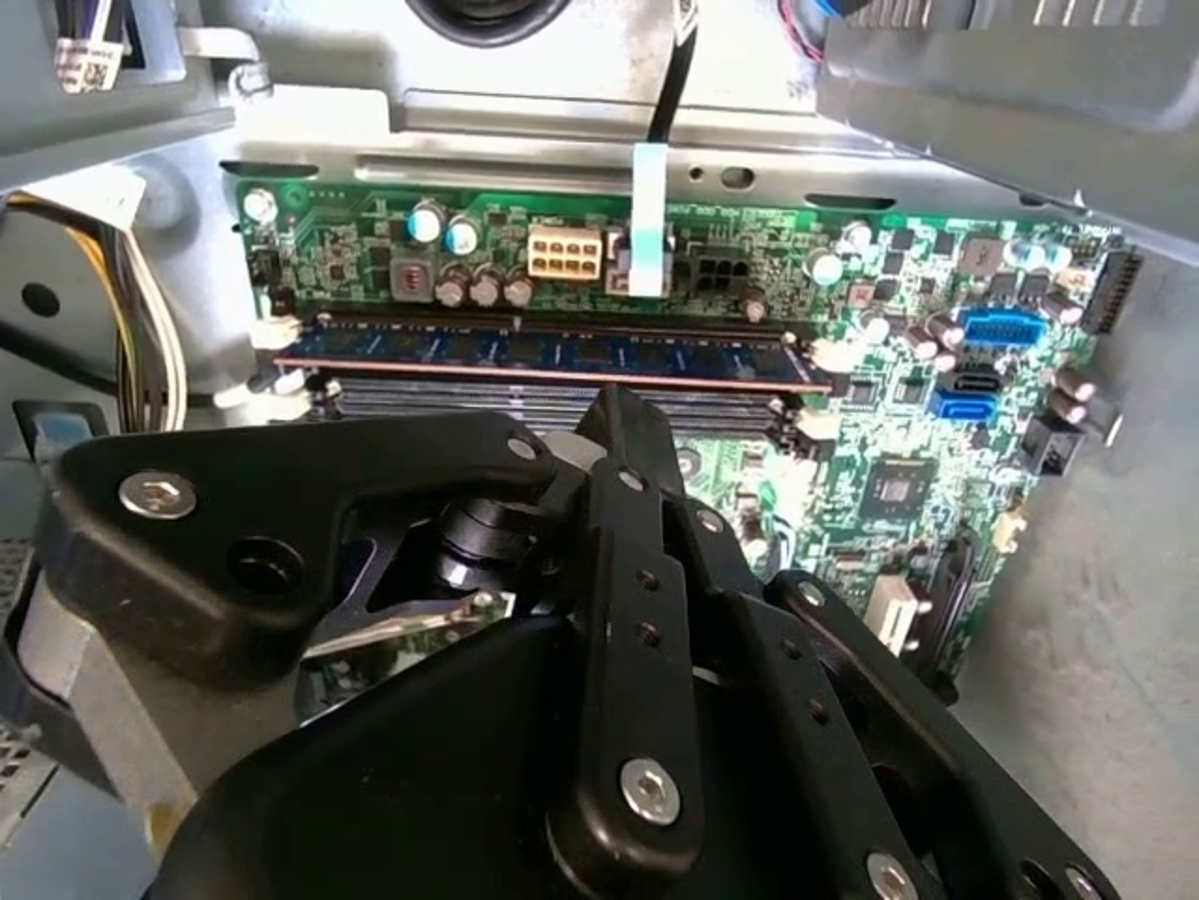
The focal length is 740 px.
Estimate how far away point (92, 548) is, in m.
0.063
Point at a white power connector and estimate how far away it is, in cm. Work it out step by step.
Pixel: (561, 252)
Endpoints: (526, 250), (601, 257)
Size in the image = √((601 − 526)² + (257 − 250)²) = 75 px
Real size ≈ 1.9 cm
Distance from the camera = focal length × real size / size in the image = 740 × 1.9 / 75 = 18.7 cm
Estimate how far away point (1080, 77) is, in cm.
9.3
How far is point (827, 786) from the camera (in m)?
0.071
